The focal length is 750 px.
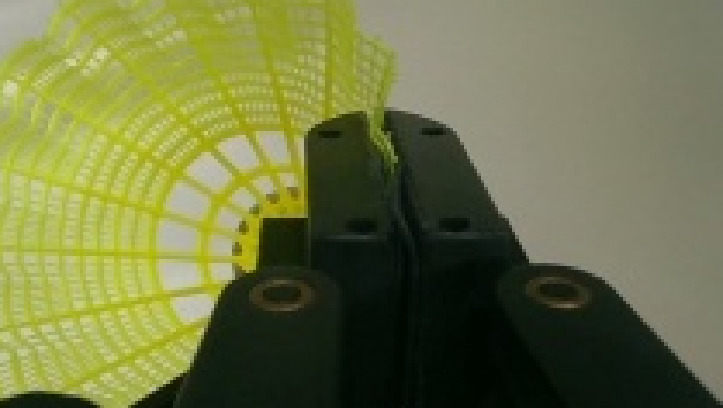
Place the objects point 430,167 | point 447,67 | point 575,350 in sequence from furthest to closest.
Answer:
point 447,67
point 430,167
point 575,350

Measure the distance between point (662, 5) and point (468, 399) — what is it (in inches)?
8.61

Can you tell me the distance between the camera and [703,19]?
26.8 centimetres

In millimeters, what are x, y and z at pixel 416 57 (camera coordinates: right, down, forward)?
(17, -47, 242)

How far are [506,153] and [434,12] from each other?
5.2 cm

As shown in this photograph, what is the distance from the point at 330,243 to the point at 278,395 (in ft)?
0.083

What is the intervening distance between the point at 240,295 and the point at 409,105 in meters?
0.168

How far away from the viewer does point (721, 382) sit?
247 mm

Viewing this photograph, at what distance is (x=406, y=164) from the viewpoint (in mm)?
107

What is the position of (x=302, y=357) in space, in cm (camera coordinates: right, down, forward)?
(-0.6, 1.4, 7.0)

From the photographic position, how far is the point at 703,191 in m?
0.257

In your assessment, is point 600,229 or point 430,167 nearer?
point 430,167

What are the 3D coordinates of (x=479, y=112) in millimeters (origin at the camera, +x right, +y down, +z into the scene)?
(37, -29, 244)

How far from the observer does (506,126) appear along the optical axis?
24.5cm

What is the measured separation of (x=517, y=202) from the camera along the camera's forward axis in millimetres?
241

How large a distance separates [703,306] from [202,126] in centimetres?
17.6

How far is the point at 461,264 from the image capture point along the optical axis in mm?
87

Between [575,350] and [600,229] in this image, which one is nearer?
[575,350]

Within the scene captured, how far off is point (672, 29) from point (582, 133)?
5.3cm

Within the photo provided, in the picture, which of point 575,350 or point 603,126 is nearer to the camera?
point 575,350

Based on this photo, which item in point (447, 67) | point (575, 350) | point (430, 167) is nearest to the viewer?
point (575, 350)

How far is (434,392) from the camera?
3.48 inches

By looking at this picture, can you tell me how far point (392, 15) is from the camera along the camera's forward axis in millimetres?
243
